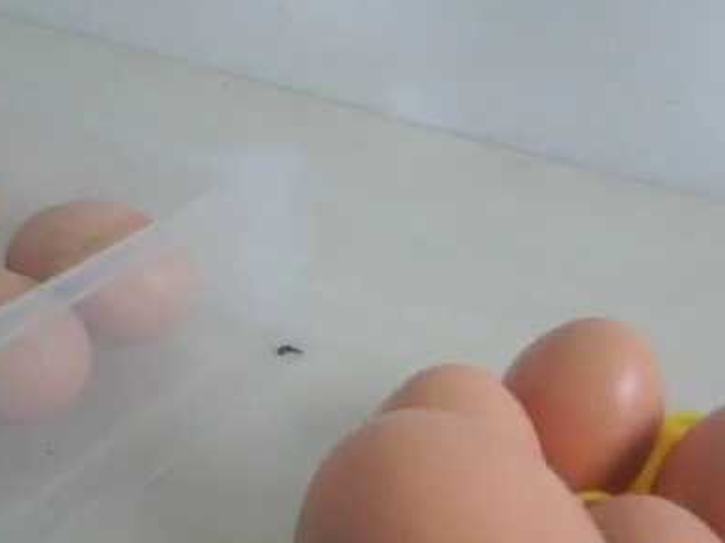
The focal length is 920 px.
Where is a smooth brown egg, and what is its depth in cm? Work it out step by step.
Position in the image: (588, 381)
Edges: (557, 327), (637, 475)
Size in pixels = sqrt((637 - 557)**2 + (475 - 327)**2) = 168 px
True size ~ 4.1 cm
Distance from the camera = focal length * true size / size in pixels = 920 * 4.1 / 168 = 22.5 cm
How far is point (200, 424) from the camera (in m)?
0.282
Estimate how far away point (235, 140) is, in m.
0.442
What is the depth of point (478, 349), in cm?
33.1
